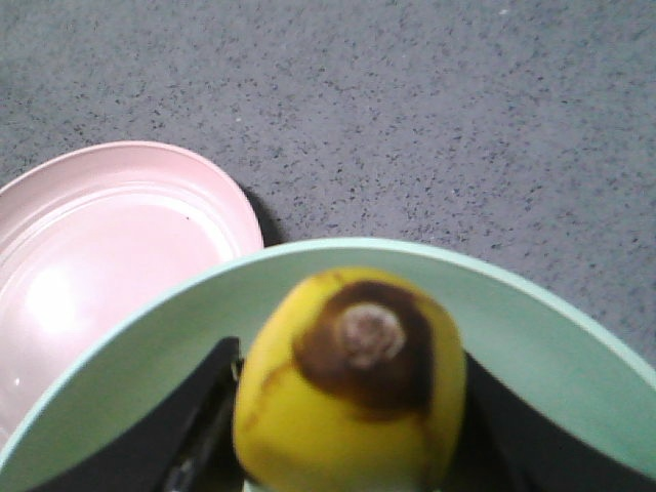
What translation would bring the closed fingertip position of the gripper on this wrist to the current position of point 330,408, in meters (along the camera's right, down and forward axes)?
(-0.002, -0.009, -0.051)

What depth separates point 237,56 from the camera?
0.368 m

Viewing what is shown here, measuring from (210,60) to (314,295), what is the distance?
335 millimetres

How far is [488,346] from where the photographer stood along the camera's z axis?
15.8 cm

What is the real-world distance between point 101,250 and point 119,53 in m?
0.180

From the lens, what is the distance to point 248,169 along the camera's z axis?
0.311 meters

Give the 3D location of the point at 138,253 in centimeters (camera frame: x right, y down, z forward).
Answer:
(-10.5, 1.1, 28.8)

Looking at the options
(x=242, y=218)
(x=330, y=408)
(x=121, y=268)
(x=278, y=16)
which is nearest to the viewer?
(x=330, y=408)

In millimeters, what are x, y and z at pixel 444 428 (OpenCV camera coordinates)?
(17, 28, 73)

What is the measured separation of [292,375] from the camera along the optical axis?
2.71 inches

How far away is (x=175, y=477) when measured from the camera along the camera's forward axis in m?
0.071

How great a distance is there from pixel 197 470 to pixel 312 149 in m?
0.246

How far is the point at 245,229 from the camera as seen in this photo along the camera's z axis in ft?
0.845

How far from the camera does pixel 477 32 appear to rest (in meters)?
0.340

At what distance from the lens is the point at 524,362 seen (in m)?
0.152

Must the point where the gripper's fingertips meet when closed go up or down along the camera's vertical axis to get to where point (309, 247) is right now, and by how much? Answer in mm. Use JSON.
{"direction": "up", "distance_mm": 28}

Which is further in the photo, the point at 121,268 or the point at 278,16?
the point at 278,16

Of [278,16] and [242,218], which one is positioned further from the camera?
[278,16]

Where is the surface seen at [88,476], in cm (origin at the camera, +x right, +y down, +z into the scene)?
(-3.0, 3.1, 6.5)

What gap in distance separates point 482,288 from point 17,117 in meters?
0.366

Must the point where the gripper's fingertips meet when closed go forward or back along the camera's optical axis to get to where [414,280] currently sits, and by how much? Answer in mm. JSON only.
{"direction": "forward", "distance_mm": 40}

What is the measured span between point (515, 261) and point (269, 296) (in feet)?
0.455

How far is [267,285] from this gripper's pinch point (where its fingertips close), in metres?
0.058

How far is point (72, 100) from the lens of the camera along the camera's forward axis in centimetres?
37.2

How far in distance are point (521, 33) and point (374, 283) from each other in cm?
31.6

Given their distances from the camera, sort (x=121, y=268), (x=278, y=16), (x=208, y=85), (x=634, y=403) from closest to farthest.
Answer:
(x=634, y=403) → (x=121, y=268) → (x=208, y=85) → (x=278, y=16)

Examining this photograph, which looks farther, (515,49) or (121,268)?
(515,49)
